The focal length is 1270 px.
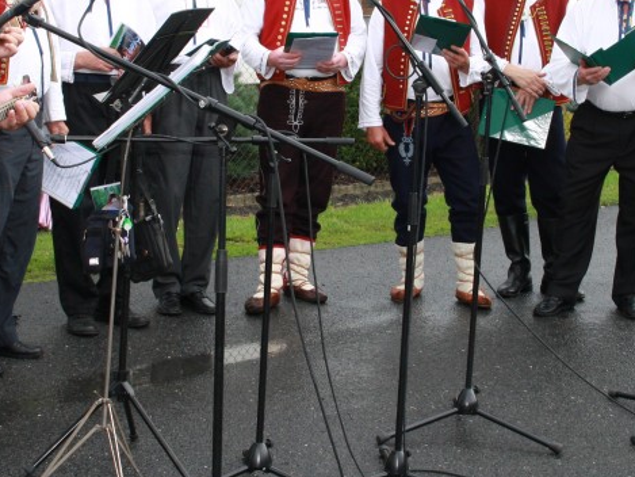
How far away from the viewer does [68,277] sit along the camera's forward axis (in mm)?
6828

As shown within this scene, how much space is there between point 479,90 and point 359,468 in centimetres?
336

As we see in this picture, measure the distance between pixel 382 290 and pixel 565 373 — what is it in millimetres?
1853

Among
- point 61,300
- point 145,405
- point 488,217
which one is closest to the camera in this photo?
point 145,405

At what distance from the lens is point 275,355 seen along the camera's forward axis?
6.52m

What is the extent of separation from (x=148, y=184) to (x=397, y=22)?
2986 mm

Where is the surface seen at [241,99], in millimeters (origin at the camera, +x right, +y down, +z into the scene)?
(-669, -1224, 11149)

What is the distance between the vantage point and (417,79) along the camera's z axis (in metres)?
5.38

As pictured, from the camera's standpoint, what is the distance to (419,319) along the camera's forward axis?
737cm

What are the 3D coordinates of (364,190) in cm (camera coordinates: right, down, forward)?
(44, -45, 1194)

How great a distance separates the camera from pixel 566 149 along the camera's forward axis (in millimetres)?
7618

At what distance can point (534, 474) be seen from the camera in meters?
5.06

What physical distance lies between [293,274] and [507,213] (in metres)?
1.43

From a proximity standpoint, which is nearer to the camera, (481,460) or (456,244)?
(481,460)

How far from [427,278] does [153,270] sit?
3.99m

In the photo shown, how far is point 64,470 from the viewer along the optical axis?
490 centimetres

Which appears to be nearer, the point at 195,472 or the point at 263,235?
the point at 195,472

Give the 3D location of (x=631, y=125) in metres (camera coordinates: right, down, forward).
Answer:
(1.76, -0.64, 7.17)

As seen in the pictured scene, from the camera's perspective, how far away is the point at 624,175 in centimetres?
731

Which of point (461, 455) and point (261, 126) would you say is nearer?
point (261, 126)

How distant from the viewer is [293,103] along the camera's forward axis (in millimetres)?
7269

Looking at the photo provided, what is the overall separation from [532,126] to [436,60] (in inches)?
27.1

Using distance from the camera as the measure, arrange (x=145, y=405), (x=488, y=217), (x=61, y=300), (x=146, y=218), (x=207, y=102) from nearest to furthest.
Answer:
(x=207, y=102) → (x=146, y=218) → (x=145, y=405) → (x=61, y=300) → (x=488, y=217)
